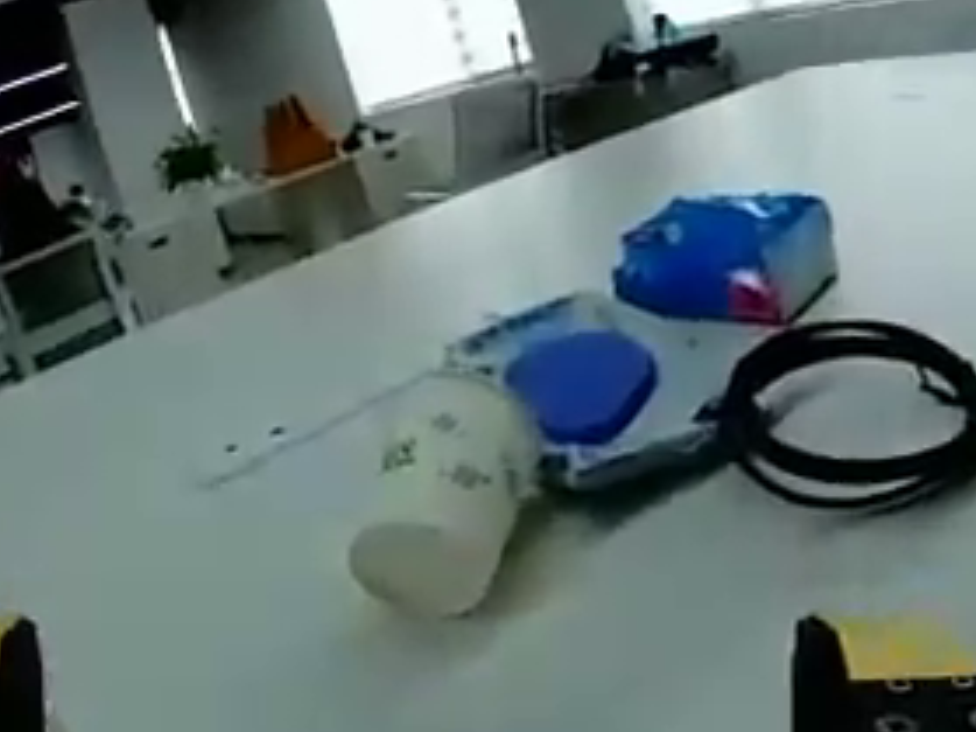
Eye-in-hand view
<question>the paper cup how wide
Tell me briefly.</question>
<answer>0.058 m</answer>
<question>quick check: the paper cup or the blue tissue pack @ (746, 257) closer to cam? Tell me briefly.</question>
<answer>The paper cup is nearer the lens.</answer>
